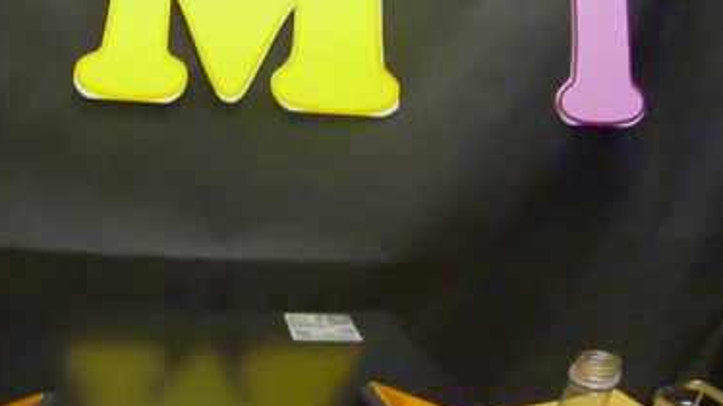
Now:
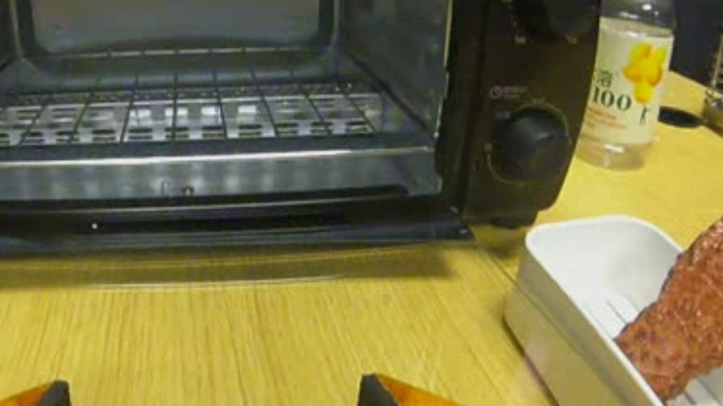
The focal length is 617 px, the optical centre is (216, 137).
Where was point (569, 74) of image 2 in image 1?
out of view
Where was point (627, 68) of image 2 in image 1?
out of view
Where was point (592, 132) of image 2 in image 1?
out of view
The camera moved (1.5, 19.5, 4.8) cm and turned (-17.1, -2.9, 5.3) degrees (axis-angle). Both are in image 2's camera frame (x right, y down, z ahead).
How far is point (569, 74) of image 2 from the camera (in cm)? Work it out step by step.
Same point in image 1: out of view, so can't triangulate
Depth: about 22.5 cm
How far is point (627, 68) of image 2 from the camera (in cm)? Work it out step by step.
Same point in image 1: out of view, so can't triangulate
Depth: about 31.2 cm
